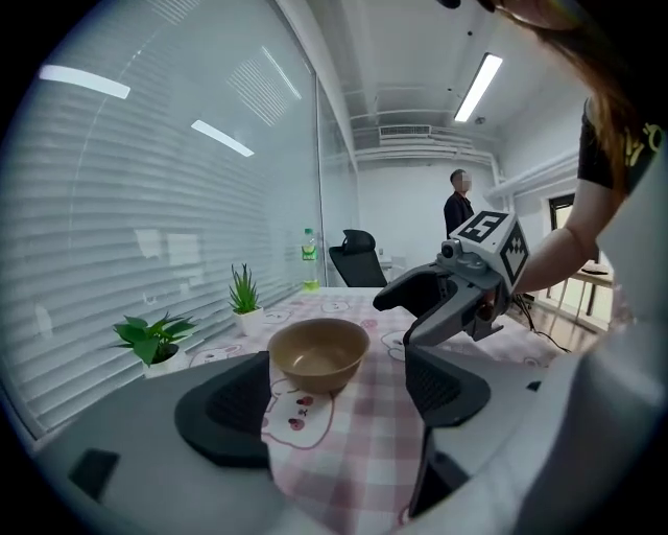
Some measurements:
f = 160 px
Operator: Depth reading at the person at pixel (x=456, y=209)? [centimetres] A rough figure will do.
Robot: 126 cm
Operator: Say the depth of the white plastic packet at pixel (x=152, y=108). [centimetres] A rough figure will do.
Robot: not in view
